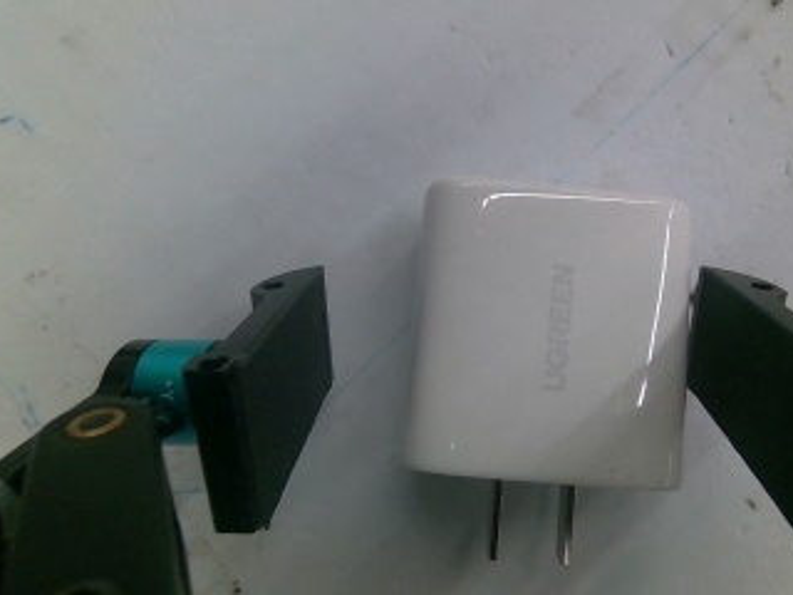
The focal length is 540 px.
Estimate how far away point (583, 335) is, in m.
0.087
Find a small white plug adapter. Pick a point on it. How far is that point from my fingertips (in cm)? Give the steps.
Where the fingertips would meet: at (507, 333), depth ≈ 11.4 cm
Small white plug adapter: at (551, 365), depth ≈ 8.6 cm
Forward = object depth - fingertip depth = 8.6 - 11.4 = -2.8 cm
Right of the fingertips ≈ 0.5 cm
Down from the fingertips ≈ 0.3 cm
Straight-line distance = √(forward² + right² + down²) = √((-2.8)² + 0.5² + 0.3²) = 2.9 cm
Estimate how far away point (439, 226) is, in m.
0.089
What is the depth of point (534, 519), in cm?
10.7
